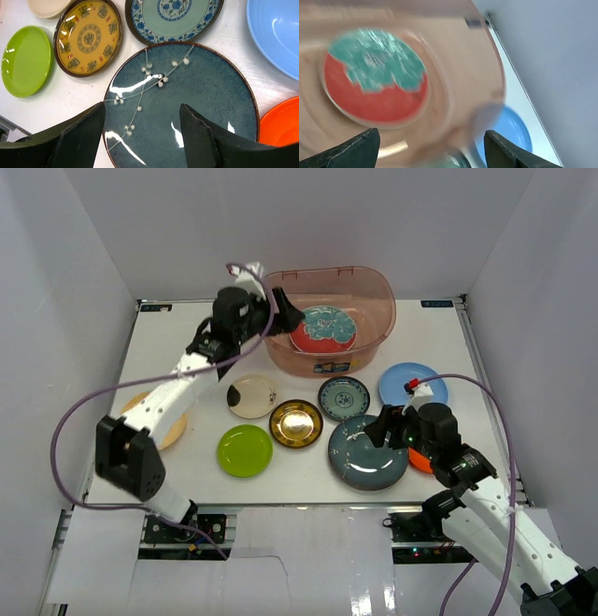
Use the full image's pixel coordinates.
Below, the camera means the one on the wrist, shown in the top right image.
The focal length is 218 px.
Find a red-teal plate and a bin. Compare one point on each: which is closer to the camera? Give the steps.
Red-teal plate: pixel (375, 77), depth ≈ 43.0 cm
Bin: pixel (484, 80), depth ≈ 62.4 cm
Depths: 43.0 < 62.4
Closer: red-teal plate
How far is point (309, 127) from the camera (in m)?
0.363
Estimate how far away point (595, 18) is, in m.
0.558
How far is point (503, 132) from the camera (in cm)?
58.1
